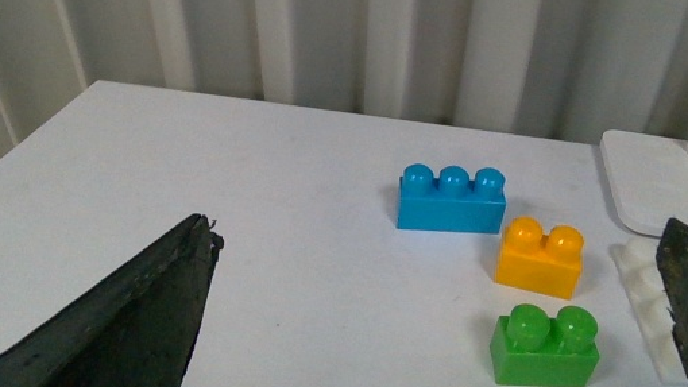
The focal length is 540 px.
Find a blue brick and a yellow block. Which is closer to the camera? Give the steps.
Blue brick: at (451, 201), depth ≈ 48.8 cm
Yellow block: at (537, 262), depth ≈ 43.4 cm
Compare the depths: 43.4 < 48.8
Closer to the camera: yellow block
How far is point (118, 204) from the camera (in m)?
0.52
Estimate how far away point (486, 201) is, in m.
0.49
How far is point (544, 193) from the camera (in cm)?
57.0
